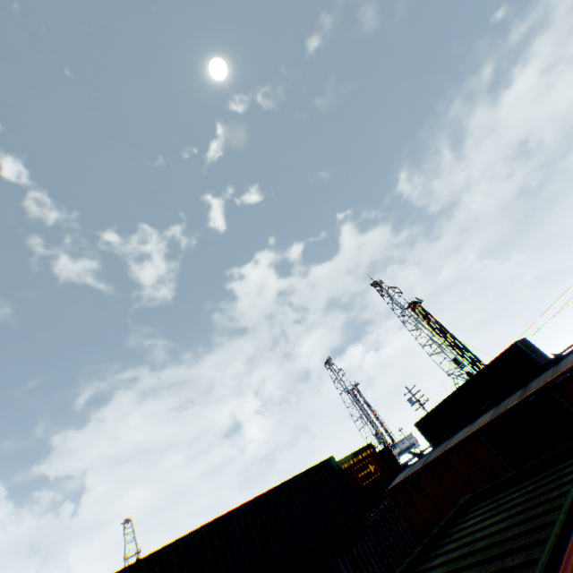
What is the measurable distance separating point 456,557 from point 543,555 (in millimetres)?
1842

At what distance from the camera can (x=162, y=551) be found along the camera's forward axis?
10.1m

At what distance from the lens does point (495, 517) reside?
141 inches

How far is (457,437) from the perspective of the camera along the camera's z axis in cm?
1038

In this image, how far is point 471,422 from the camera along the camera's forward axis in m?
10.7

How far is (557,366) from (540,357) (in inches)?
665

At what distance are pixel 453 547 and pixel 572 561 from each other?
8.23 ft

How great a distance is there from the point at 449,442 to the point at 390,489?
3423 millimetres

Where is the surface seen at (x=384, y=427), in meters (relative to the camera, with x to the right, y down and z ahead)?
(25.62, 36.85, 74.88)

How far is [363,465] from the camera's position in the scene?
18.7 m

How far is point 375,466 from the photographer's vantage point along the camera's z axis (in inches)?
746

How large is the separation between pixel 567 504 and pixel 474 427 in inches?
345

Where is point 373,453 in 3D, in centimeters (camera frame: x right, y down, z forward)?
(599, 1147, 1967)

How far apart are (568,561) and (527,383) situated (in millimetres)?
9760

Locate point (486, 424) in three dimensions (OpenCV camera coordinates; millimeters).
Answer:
(6368, 4402, 9117)

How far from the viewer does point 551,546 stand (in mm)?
2002

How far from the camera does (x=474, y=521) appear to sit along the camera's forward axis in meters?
3.96

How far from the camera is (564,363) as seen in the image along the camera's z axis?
26.7 ft
